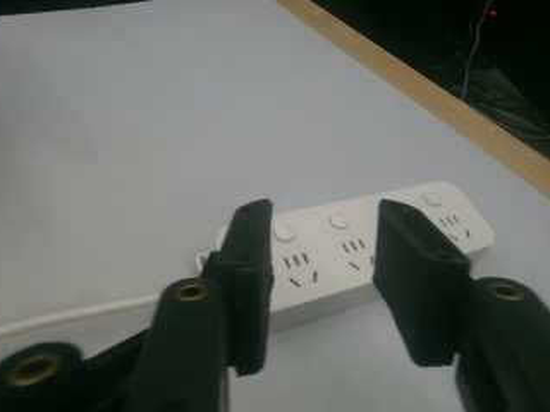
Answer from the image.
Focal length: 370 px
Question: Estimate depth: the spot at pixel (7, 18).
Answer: approximately 42.7 centimetres

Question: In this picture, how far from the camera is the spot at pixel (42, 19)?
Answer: approximately 43.6 centimetres

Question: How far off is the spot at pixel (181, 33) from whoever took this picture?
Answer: approximately 46.3 centimetres

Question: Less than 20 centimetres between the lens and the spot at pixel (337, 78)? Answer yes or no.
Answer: no

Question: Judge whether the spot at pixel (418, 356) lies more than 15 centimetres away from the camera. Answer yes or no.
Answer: no

